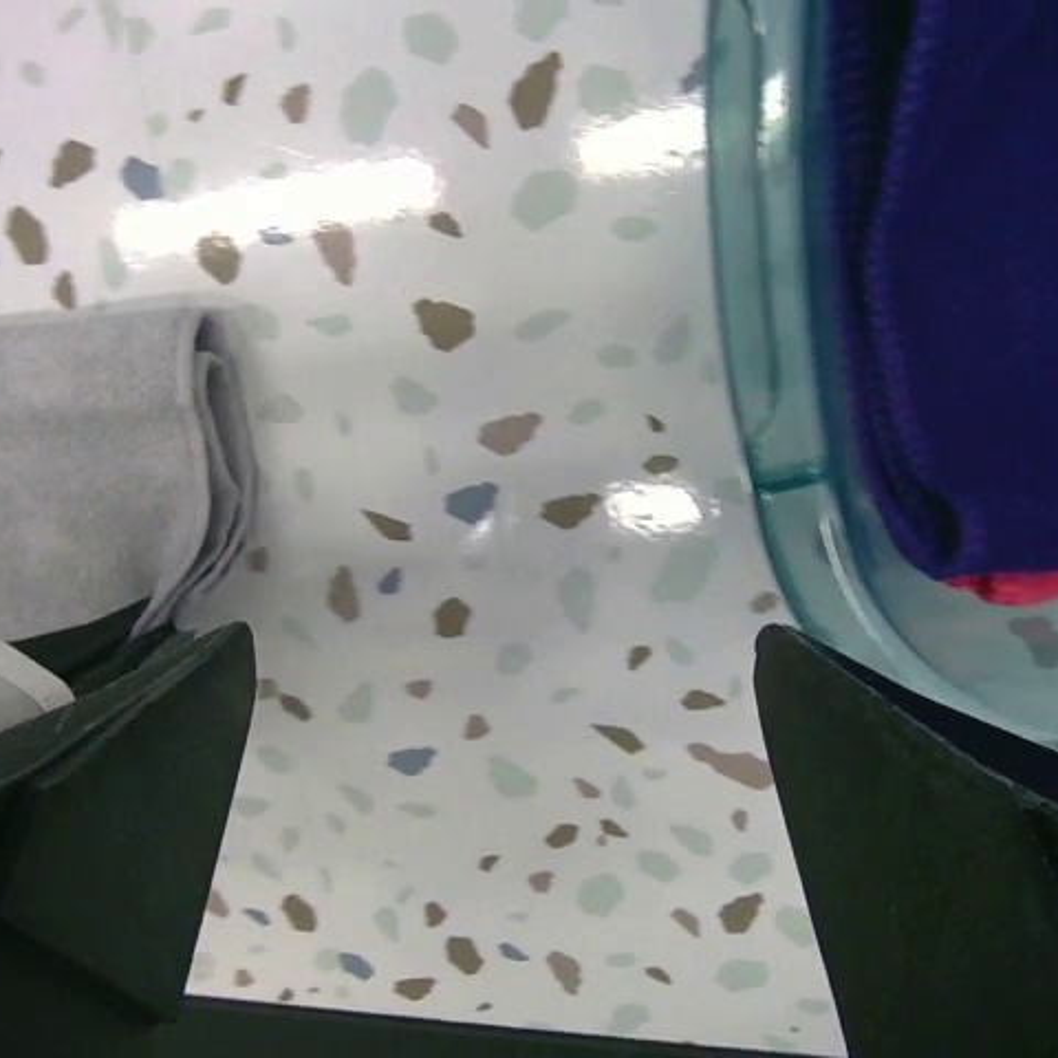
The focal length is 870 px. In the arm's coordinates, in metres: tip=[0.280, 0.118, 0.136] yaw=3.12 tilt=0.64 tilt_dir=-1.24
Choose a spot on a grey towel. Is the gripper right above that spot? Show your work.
Grey towel: at (49, 474)
Spot straight below the gripper: (612, 489)
Gap right in the picture ≈ -0.203 m
Gap up in the picture ≈ -0.004 m
Picture right, in the arm's axes = (cos(yaw), sin(yaw)) = (cos(3.12), sin(3.12)) = (-1.000, 0.022)
Picture up, in the arm's axes = (-sin(yaw), cos(yaw)) = (-0.022, -1.000)
Move = gap right · picture right + gap up · picture up = -0.203 · (-1.000, 0.022) + (-0.004) · (-0.022, -1.000) = (0.203, 0.000) m
Target = tip + move = (0.280, 0.118) + (0.203, 0.000) = (0.483, 0.118) m
Length of the move = √(0.203² + 0.000²) = 0.203 m
Lined up (within 0.02 m)? 0.203 ≥ 0.02, so no
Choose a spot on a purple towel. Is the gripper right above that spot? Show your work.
Purple towel: at (1015, 137)
Spot straight below the gripper: (612, 489)
Gap right in the picture ≈ 0.090 m
Gap up in the picture ≈ 0.091 m
Picture right, in the arm's axes = (cos(yaw), sin(yaw)) = (cos(3.12), sin(3.12)) = (-1.000, 0.022)
Picture up, in the arm's axes = (-sin(yaw), cos(yaw)) = (-0.022, -1.000)
Move = gap right · picture right + gap up · picture up = 0.090 · (-1.000, 0.022) + 0.091 · (-0.022, -1.000) = (-0.092, -0.089) m
Target = tip + move = (0.280, 0.118) + (-0.092, -0.089) = (0.188, 0.029) m
Length of the move = √((-0.092)² + (-0.089)²) = 0.128 m
Lined up (within 0.02 m)? 0.128 ≥ 0.02, so no
